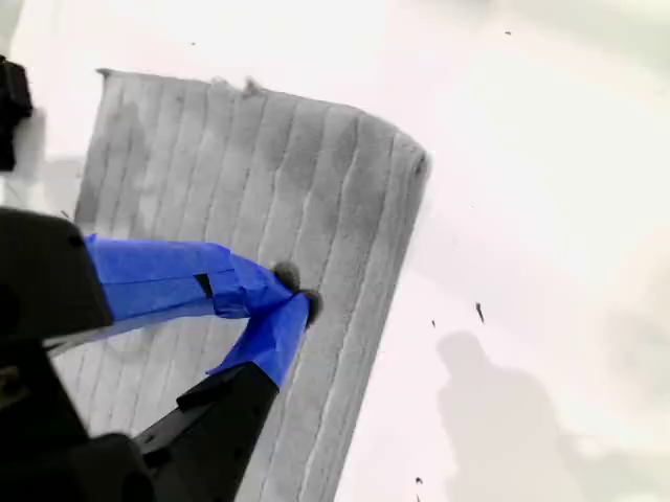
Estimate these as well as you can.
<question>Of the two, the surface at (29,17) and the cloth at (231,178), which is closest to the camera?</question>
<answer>cloth at (231,178)</answer>
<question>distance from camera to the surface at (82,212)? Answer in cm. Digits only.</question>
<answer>35.0</answer>
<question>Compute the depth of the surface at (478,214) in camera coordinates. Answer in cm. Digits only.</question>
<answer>20.1</answer>
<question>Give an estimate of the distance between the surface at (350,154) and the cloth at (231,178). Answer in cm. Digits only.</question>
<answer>7.7</answer>
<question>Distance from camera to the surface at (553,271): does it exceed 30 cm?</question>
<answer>no</answer>
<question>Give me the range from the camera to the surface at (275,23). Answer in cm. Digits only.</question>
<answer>26.8</answer>
